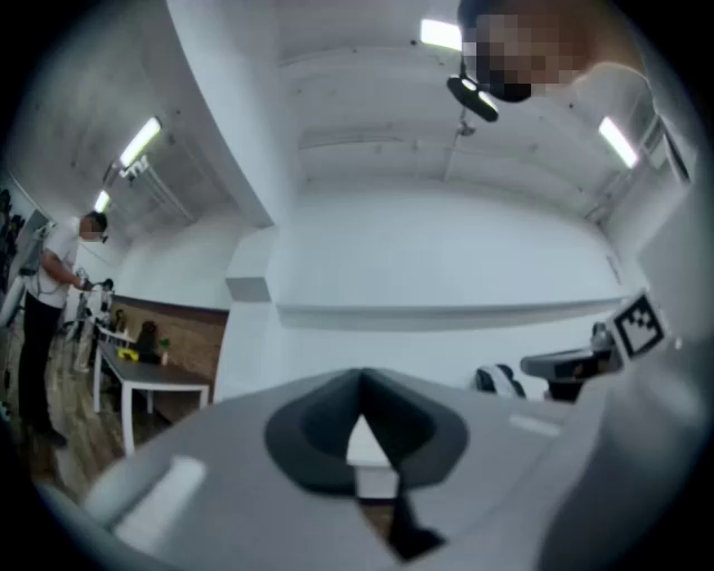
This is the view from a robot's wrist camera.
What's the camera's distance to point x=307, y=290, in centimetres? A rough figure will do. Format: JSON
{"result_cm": 121}

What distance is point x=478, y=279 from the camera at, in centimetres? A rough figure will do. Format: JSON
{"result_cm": 115}

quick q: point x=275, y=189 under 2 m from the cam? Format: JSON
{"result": true}

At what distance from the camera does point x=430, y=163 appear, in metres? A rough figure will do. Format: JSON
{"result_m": 1.59}

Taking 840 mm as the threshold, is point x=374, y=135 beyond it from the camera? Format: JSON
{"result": true}

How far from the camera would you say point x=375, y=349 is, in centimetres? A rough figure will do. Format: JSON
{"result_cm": 114}

